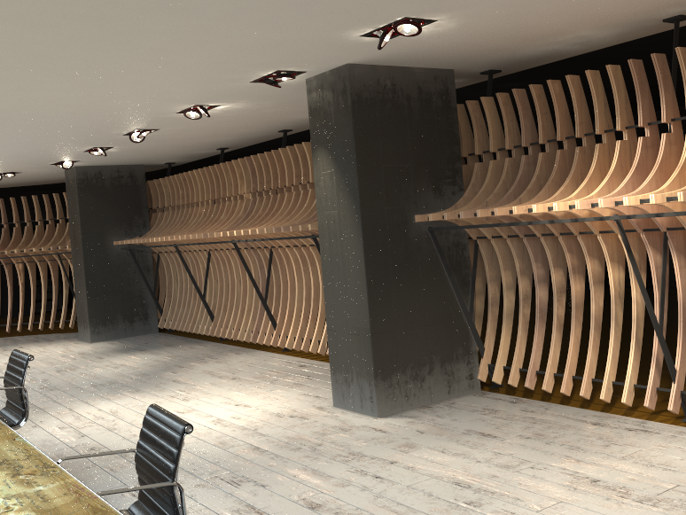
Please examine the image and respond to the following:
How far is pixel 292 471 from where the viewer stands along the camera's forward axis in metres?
5.05

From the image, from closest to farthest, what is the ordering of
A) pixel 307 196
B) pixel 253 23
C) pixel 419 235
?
pixel 253 23, pixel 419 235, pixel 307 196

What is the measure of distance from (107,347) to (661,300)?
8.59 m

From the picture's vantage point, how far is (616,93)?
18.3 ft

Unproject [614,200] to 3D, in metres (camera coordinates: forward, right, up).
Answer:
(4.96, 1.73, 0.36)

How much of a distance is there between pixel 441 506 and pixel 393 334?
219 centimetres

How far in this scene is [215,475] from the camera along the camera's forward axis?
16.7 ft

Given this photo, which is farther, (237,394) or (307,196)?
(307,196)

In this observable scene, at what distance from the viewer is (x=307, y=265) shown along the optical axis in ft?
31.0

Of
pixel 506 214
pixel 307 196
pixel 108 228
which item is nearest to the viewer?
pixel 506 214

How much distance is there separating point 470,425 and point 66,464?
2889 mm

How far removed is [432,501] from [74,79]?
394cm

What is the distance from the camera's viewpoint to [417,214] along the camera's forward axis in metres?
6.44

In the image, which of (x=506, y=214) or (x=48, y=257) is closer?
(x=506, y=214)

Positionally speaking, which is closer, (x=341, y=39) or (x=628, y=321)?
(x=341, y=39)

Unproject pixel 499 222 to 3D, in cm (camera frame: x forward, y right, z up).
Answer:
(643, 128, 28)

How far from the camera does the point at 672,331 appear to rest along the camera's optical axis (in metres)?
9.00

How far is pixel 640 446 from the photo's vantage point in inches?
193

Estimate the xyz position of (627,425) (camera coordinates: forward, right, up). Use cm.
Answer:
(538, 194, -115)

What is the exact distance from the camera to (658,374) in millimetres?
5482

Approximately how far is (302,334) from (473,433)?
163 inches

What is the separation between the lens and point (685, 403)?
5.37 m

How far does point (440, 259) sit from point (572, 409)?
62.2 inches
